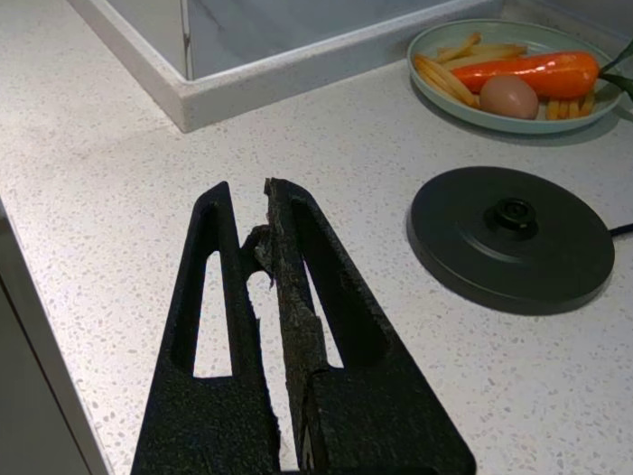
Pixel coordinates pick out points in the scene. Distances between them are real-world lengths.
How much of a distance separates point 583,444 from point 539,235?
15.6cm

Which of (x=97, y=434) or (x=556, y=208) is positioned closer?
(x=97, y=434)

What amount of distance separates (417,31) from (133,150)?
33.8 centimetres

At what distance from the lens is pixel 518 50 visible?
659 mm

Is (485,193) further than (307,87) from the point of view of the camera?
No

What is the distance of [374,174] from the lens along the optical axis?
1.693 feet

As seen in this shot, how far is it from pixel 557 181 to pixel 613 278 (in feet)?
0.347

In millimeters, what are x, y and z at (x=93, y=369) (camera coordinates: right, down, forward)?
(-144, 86, 359)

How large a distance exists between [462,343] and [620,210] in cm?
20.3

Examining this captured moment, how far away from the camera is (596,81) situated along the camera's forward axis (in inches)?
23.61

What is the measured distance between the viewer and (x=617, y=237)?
0.488 m

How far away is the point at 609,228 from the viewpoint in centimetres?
49.6

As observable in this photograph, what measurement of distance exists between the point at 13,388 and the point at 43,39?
43.1 centimetres

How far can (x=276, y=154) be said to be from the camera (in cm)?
52.6

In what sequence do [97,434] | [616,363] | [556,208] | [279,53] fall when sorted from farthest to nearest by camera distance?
[279,53]
[556,208]
[616,363]
[97,434]

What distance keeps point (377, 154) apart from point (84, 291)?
0.282 m

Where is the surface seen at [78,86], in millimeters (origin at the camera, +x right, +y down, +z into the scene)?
(-254, -161, 583)

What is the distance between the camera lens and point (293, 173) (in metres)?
0.510

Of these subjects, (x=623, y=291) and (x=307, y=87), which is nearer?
(x=623, y=291)

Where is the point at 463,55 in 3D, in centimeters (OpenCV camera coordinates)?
(15.3, -19.5, 65.2)

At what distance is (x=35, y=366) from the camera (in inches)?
26.51

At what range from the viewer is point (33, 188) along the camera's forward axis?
0.468 m

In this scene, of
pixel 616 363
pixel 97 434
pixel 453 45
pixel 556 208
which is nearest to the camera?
pixel 97 434
